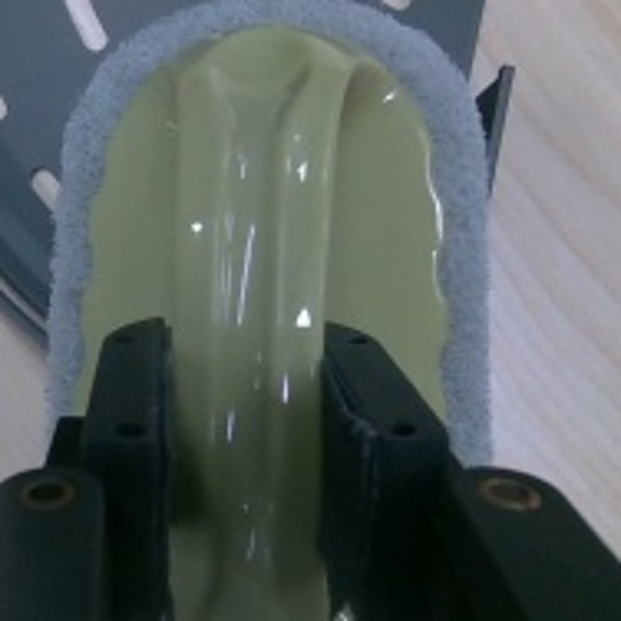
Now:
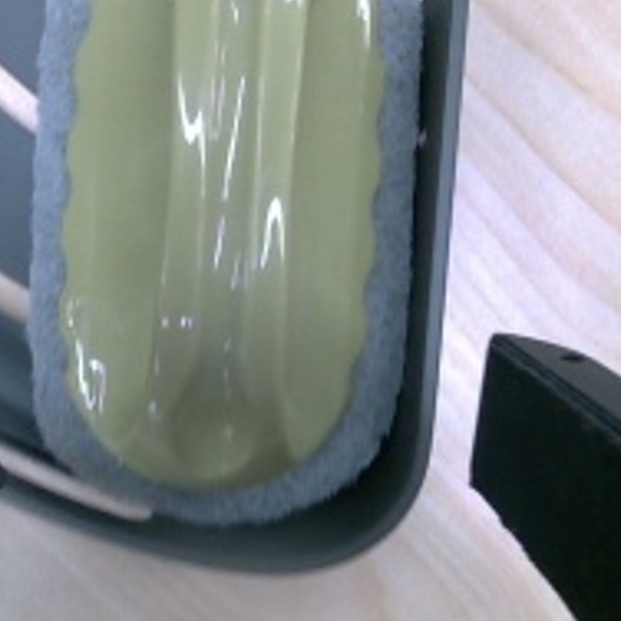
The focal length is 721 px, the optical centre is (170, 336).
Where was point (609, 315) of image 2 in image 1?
[588, 346]
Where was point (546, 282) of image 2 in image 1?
[544, 315]
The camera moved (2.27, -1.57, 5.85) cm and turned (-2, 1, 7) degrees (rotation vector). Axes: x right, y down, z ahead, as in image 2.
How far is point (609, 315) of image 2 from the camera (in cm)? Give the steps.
In image 1: (588, 346)
Lens distortion: small
Corrected for the turn = (588, 346) rotated by (2, -1, -7) degrees = (569, 271)
Shift in y = 271 − 315 = -44 px
Pixels from centre = 271 − 336 = -65 px
Depth = (focal length × move down − pixels from centre × move ahead) ÷ shift = (721 × (-1.57) − (-65) × 5.85) ÷ (-44) = (-1131.97 − (-380.25)) ÷ (-44) = -751.72 ÷ (-44) = 17.1 cm
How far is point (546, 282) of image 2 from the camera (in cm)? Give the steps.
In image 1: (544, 315)
Lens distortion: small
Corrected for the turn = (544, 315) rotated by (2, -1, -7) degrees = (522, 246)
Shift in y = 246 − 282 = -36 px
Pixels from centre = 246 − 336 = -90 px
Depth = (focal length × move down − pixels from centre × move ahead) ÷ shift = (721 × (-1.57) − (-90) × 5.85) ÷ (-36) = (-1131.97 − (-526.5)) ÷ (-36) = -605.47 ÷ (-36) = 16.8 cm
